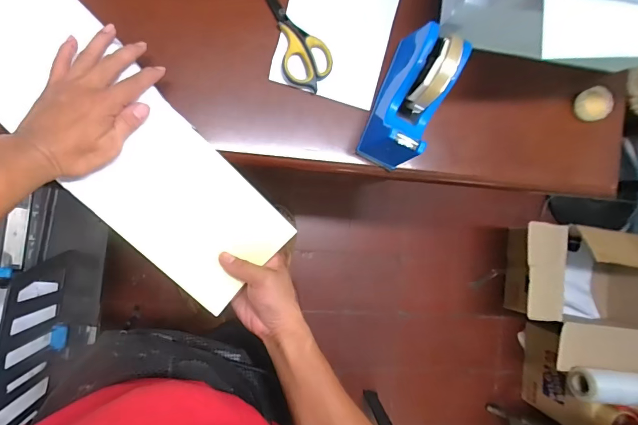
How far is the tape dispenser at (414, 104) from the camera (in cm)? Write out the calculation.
Endpoints: (438, 24), (372, 162)
Real size: about 18.5 cm
Apparent size = sqrt((438 - 372)^2 + (162 - 24)^2) = 153 px
Focal length: about 370 px
Distance = focal length * real size / apparent size = 370 * 18.5 / 153 = 44.7 cm
